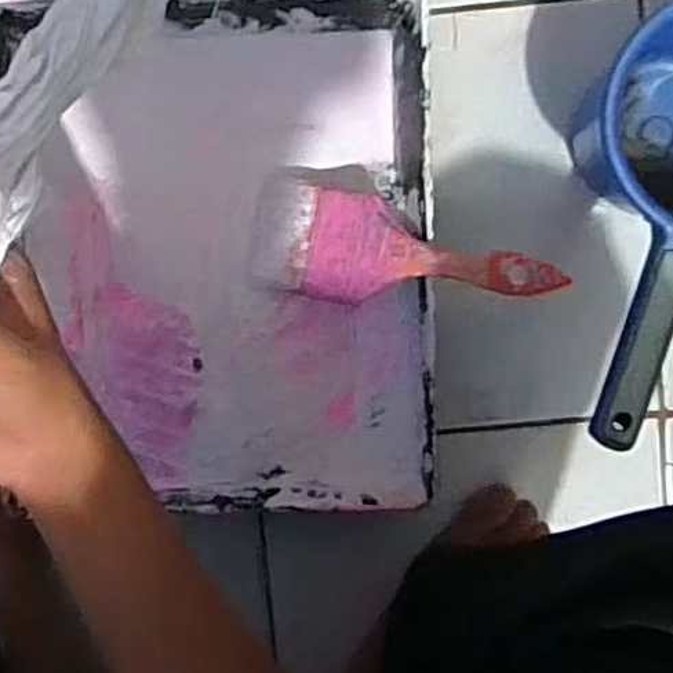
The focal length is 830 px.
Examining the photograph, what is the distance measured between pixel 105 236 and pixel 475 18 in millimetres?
298

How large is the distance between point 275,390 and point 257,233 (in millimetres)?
110

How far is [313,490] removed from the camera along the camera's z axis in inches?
22.15

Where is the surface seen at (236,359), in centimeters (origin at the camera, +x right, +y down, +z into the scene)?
(-7.0, 1.6, 57.2)

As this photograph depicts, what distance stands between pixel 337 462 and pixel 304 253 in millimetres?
145

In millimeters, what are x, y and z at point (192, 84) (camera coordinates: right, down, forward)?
(-99, -173, 556)

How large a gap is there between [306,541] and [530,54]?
0.411 meters

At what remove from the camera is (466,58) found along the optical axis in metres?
0.578

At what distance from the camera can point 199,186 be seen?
566 mm

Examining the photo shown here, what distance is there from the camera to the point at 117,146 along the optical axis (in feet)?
1.832

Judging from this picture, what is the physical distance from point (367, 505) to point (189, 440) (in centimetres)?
13.0

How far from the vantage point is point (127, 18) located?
35.6 centimetres

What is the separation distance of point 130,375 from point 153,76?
20.6cm

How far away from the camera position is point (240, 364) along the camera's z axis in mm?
572

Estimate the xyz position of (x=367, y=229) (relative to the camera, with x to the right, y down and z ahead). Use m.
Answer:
(0.019, -0.069, 0.529)

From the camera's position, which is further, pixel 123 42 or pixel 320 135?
pixel 320 135

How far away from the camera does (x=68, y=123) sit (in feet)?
1.824

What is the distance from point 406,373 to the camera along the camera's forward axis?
0.561 metres

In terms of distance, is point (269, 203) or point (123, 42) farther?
point (269, 203)

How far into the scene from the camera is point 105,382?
0.561 m
